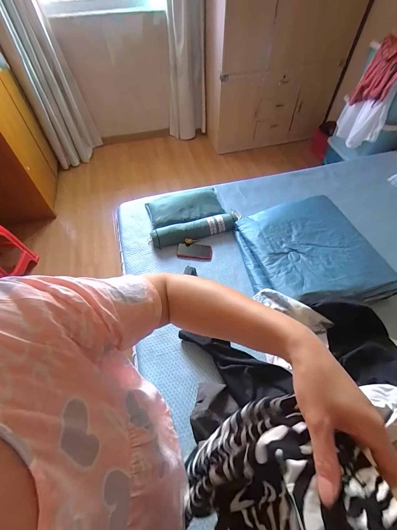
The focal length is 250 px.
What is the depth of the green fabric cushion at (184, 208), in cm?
132.7
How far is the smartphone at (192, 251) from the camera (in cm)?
122.3
